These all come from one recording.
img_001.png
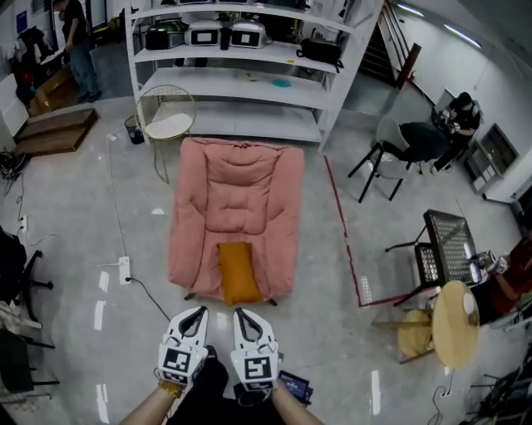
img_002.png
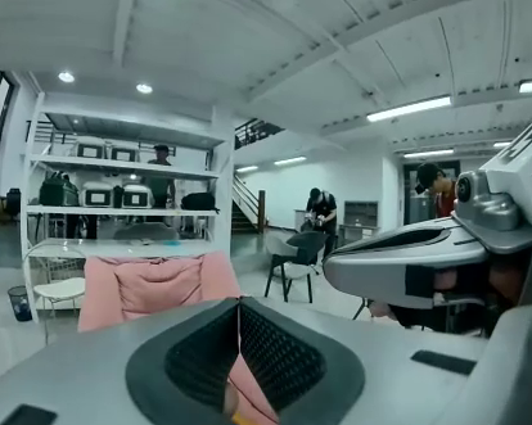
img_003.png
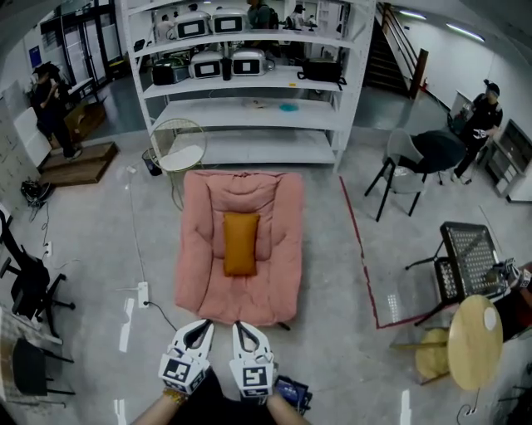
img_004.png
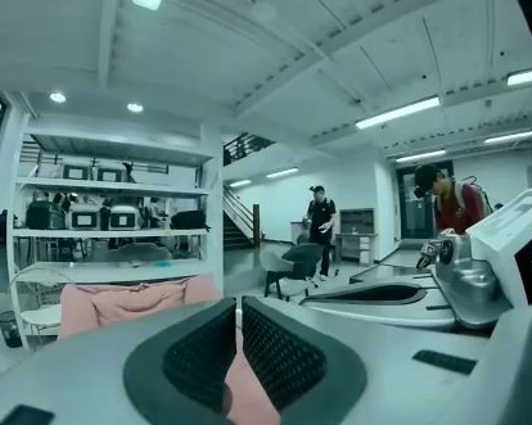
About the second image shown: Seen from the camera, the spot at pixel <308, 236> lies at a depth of 283 cm.
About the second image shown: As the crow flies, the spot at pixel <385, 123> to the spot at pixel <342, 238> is 284 cm.
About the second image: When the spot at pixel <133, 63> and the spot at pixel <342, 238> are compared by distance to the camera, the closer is the spot at pixel <133, 63>.
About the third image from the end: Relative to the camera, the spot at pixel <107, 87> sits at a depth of 181 cm.
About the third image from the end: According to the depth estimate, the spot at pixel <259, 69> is 215 cm from the camera.
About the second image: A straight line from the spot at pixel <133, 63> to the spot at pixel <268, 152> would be 421 cm long.
